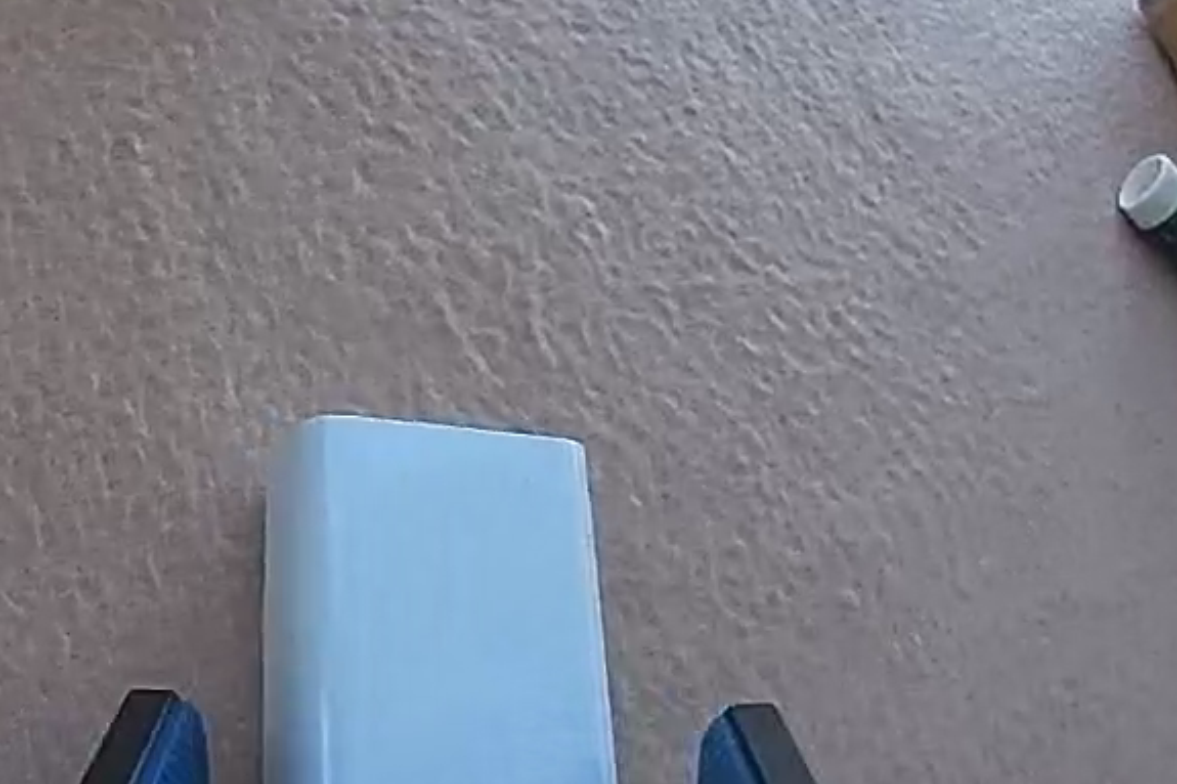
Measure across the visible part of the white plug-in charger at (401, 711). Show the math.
True span ≈ 3.7 cm
Endpoints: (263, 714), (613, 708)
Span in pixels = √((613 - 263)² + (714 - 708)²) = 350 px
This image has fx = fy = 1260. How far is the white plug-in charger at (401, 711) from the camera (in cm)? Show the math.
Distance from the camera = focal length × true span / span in pixels = 1260 × 3.7 / 350 = 13.3 cm
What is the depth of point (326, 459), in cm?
13.2
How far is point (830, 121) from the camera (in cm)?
21.7
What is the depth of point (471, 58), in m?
0.191
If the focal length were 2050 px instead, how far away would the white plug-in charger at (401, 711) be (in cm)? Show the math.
Distance from the camera = focal length × true span / span in pixels = 2050 × 3.7 / 350 = 21.7 cm
